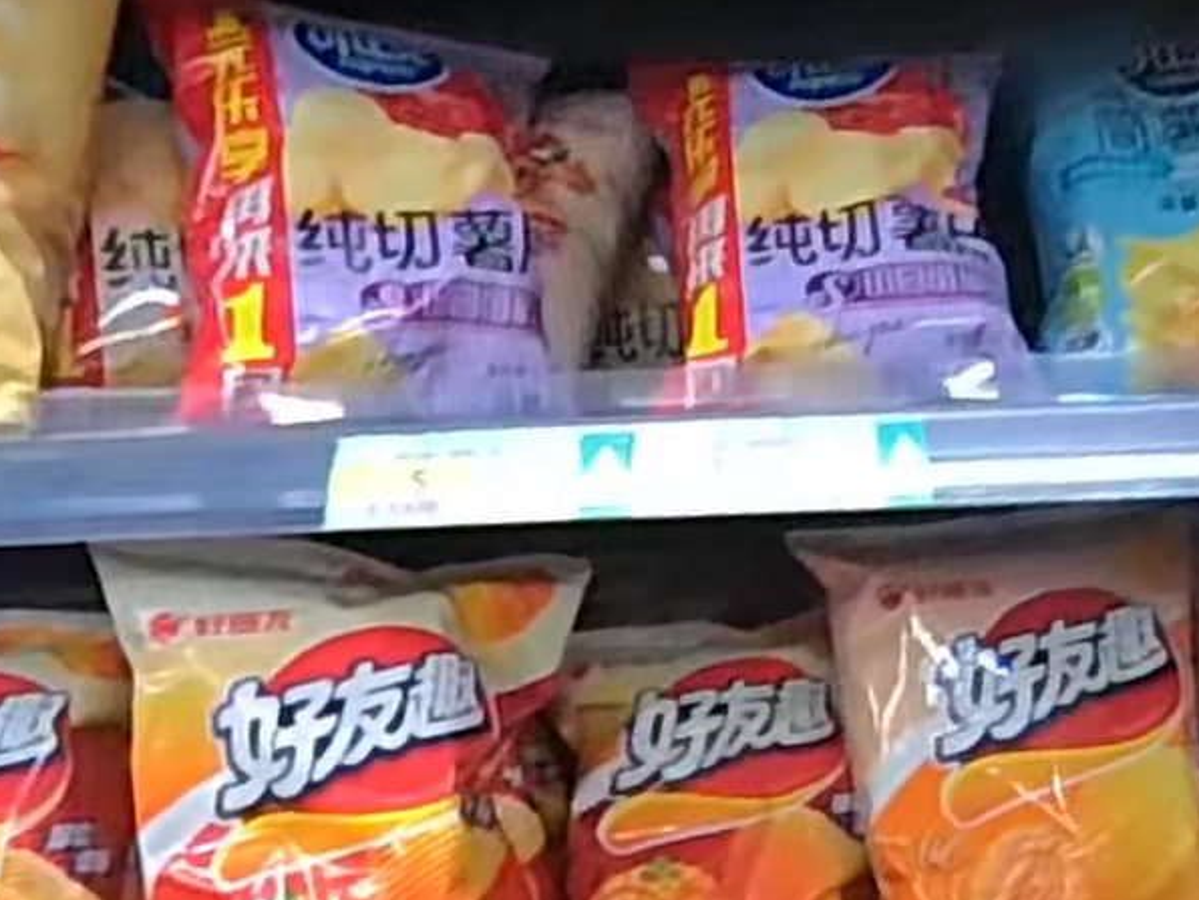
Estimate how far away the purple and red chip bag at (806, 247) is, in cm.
61.6
